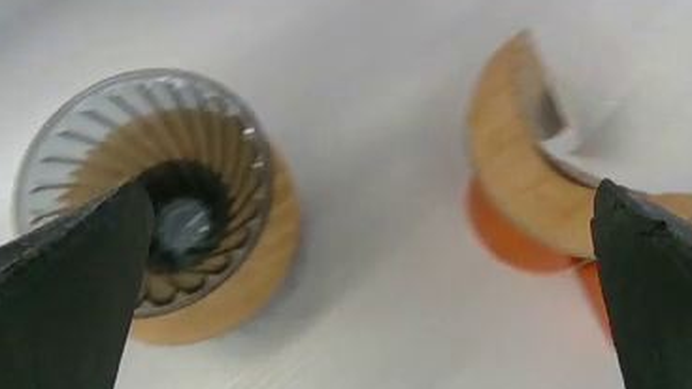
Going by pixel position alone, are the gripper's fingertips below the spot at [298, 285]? no
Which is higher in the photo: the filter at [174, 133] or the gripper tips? the filter at [174, 133]
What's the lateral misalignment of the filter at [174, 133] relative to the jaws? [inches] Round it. 4 left
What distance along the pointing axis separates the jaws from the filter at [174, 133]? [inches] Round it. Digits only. 6
